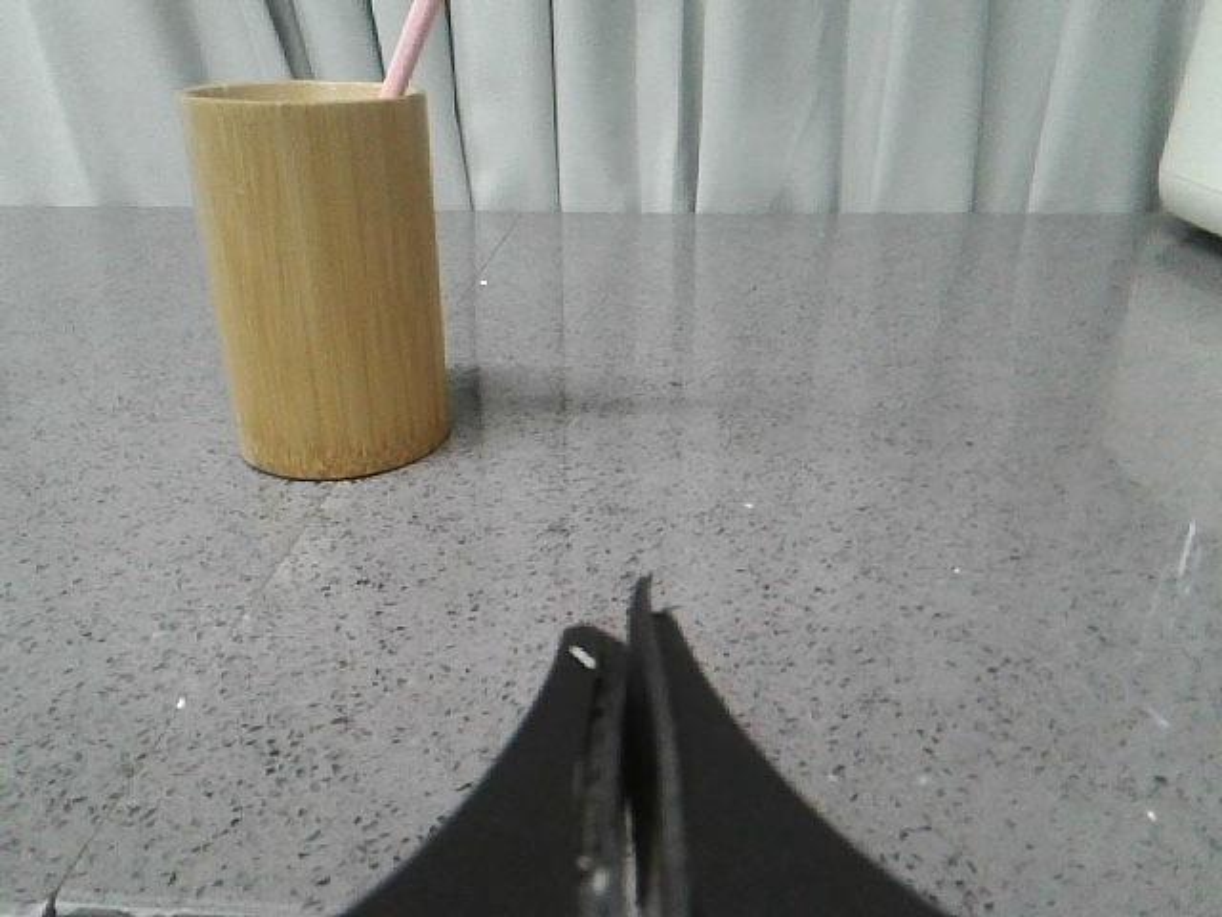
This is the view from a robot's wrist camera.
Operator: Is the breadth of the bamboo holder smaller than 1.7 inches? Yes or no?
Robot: No.
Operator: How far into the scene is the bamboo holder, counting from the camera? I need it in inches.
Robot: ~11.8 inches.
